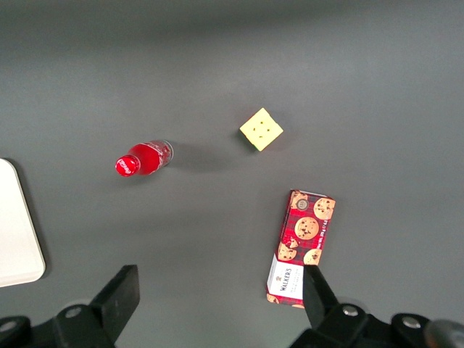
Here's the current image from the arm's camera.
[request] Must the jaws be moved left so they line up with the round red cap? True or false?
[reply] True
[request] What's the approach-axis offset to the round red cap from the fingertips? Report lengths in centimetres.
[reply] 22.6 cm
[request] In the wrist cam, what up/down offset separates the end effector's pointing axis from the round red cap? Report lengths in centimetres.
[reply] Up by 3.6 cm
